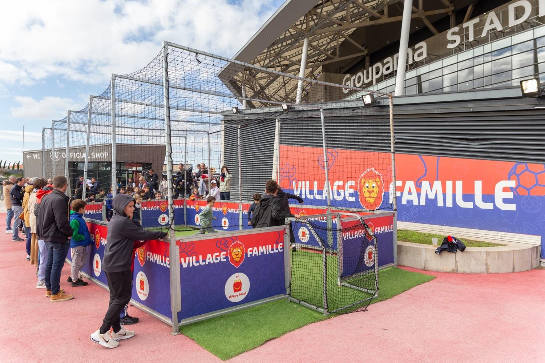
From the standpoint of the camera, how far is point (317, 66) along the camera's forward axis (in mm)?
26391

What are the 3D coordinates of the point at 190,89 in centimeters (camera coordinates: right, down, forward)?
(-138, -155, 563)

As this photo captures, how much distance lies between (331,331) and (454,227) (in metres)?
5.99

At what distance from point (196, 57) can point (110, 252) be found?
2.74 m

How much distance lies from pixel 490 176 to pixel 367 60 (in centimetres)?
1660

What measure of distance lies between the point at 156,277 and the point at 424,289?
13.5 feet

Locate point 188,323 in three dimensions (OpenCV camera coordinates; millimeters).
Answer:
(-1004, 1703, 4020)

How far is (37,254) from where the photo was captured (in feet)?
21.0

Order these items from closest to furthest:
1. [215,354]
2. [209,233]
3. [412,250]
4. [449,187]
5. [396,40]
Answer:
[215,354]
[209,233]
[412,250]
[449,187]
[396,40]

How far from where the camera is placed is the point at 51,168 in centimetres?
1305

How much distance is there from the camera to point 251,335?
3.71 m

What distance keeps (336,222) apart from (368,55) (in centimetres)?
1941

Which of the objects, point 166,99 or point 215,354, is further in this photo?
point 166,99

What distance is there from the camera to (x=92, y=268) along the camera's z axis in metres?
6.04

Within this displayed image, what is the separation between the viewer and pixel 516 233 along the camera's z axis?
7.34 metres

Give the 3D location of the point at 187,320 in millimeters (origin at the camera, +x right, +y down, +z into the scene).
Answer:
(-1016, 1660, 4000)

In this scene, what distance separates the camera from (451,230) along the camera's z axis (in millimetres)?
8383

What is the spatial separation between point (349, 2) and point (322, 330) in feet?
51.3

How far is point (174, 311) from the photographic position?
153 inches

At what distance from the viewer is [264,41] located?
1662 centimetres

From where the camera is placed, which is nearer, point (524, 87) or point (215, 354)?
point (215, 354)

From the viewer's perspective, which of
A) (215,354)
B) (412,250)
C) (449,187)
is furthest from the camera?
(449,187)

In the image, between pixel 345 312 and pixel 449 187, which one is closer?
pixel 345 312
